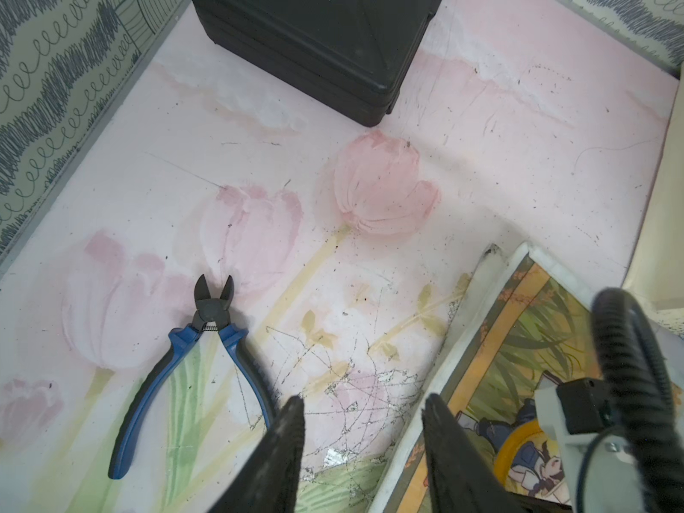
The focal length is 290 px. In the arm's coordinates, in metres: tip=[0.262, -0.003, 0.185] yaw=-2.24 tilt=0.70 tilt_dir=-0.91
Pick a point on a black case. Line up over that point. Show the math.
Black case: at (337, 47)
Where the gripper would land: (326, 349)
Gap right in the image ~ -0.002 m
Gap up in the image ~ 0.228 m
Image right, in the arm's axes = (cos(yaw), sin(yaw)) = (cos(-2.24), sin(-2.24)) = (-0.620, -0.784)
Image up, in the arm's axes = (-sin(yaw), cos(yaw)) = (0.784, -0.620)
Move = gap right * image right + gap up * image up = -0.002 * (-0.620, -0.784) + 0.228 * (0.784, -0.620) = (0.180, -0.140) m
Target = tip + move = (0.262, -0.003) + (0.180, -0.140) = (0.442, -0.143) m
Length of the move = sqrt(0.180**2 + (-0.140)**2) = 0.228 m
Lined up before the move (within 0.02 m)? 0.228 >= 0.02, so no
